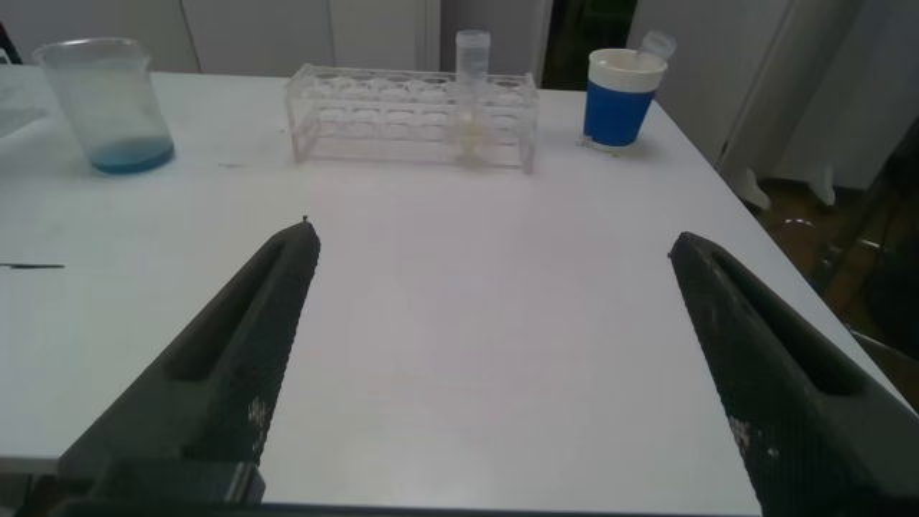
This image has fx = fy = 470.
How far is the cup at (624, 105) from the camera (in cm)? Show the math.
Physical size ≈ 10.3 cm
Edge pixels: (621, 147), (629, 49)
Size in pixels = sqrt((629 - 621)^2 + (147 - 49)^2) = 98 px
Depth = focal length * physical size / size in pixels = 470 * 10.3 / 98 = 49.4 cm
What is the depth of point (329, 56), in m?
1.331
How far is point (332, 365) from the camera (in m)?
0.275
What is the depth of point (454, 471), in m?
0.228
